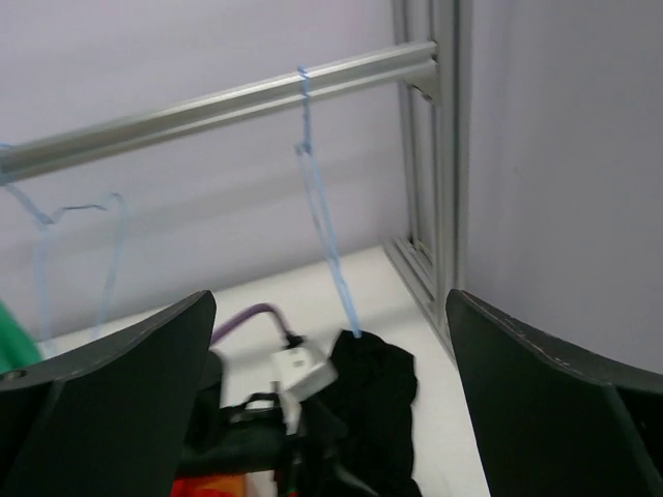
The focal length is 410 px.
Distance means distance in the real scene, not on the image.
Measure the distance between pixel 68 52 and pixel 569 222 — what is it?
0.808 metres

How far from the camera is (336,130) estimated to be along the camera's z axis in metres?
0.856

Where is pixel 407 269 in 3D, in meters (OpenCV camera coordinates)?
(0.164, 0.035, 0.887)

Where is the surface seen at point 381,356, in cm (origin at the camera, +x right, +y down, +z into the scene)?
(8.5, 17.9, 70.4)

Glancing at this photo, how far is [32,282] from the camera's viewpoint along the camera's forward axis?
0.887m

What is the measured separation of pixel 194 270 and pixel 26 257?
0.342 metres

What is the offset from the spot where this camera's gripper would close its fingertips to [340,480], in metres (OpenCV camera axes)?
(0.008, 0.183, 0.205)

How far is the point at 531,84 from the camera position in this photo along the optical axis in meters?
0.458

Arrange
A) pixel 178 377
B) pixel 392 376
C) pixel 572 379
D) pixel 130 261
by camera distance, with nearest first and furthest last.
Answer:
pixel 572 379 → pixel 178 377 → pixel 392 376 → pixel 130 261

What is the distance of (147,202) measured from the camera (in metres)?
0.846

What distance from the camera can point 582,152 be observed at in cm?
41.1

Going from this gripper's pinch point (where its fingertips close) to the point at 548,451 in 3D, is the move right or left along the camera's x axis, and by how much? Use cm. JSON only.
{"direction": "right", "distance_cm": 4.5}

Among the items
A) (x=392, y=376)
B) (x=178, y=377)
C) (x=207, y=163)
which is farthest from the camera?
(x=207, y=163)

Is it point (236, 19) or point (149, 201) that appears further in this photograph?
point (149, 201)

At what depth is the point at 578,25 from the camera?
1.217ft

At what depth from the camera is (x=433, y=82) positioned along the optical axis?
0.458 m

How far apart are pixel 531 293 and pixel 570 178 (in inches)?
7.79

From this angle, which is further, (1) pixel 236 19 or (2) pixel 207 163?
(2) pixel 207 163

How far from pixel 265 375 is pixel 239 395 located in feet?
0.190

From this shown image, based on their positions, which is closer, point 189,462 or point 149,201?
point 189,462

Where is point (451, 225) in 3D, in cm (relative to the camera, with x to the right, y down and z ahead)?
(16.8, -4.0, 57.2)

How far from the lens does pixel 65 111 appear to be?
0.721 meters

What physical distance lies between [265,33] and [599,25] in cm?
55.4

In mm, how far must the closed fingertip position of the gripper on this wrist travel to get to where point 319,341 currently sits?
676

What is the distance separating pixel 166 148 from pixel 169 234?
0.646ft

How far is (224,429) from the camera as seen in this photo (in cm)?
35.2

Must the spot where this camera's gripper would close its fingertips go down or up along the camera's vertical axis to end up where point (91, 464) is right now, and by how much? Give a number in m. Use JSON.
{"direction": "down", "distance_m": 0.023}
